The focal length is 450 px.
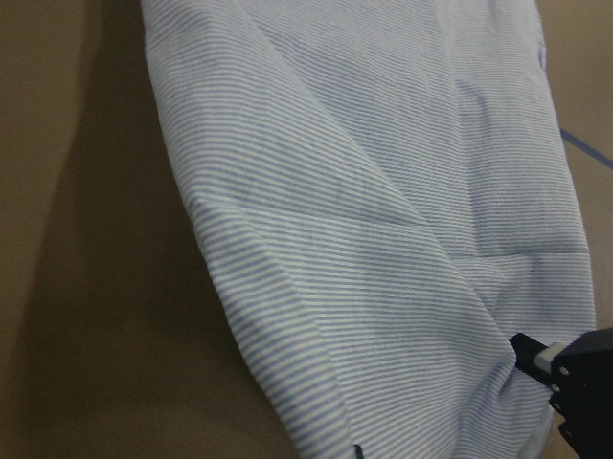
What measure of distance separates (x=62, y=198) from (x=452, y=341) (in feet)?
0.682

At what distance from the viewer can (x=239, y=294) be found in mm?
161

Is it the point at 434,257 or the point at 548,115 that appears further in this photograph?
the point at 548,115

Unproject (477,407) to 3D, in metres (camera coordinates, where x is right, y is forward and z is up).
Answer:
(0.099, 0.259, -0.102)

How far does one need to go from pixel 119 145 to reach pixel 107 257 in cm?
5.1

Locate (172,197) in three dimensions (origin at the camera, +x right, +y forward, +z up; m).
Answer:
(-0.063, 0.208, 0.016)

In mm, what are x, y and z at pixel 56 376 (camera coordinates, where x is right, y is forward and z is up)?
(-96, 171, -56)

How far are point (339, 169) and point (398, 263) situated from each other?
0.061 metres

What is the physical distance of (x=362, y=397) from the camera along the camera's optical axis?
0.693 ft

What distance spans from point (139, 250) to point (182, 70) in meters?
0.079

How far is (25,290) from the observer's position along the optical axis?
0.562 feet

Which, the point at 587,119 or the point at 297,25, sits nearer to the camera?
the point at 297,25

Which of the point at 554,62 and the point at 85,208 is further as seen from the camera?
the point at 554,62

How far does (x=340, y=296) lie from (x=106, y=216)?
111mm

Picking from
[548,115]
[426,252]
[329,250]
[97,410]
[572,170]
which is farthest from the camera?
[572,170]

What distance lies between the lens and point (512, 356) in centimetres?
26.8

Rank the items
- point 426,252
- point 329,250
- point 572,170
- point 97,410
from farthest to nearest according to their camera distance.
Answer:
point 572,170 > point 426,252 > point 329,250 > point 97,410

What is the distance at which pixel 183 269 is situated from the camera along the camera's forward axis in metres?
0.204

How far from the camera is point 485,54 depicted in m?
0.332

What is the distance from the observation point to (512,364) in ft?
0.882

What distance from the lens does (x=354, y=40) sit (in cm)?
27.1

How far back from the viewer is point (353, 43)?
270 millimetres

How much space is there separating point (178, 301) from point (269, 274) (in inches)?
2.27
